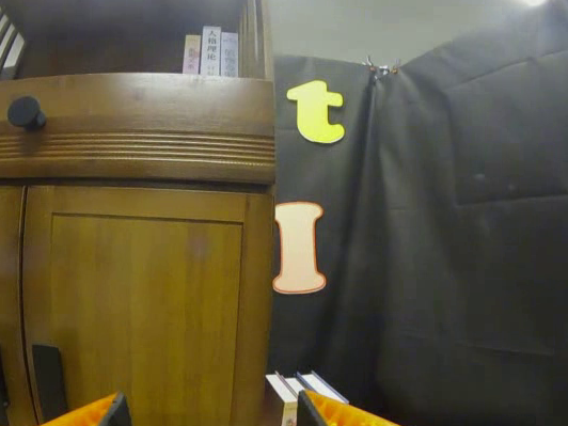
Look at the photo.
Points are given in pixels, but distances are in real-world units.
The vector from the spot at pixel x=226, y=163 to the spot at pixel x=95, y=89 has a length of 7.2 in.
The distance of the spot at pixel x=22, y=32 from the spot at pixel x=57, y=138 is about 23.1 in.
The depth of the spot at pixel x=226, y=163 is 13.6 in.
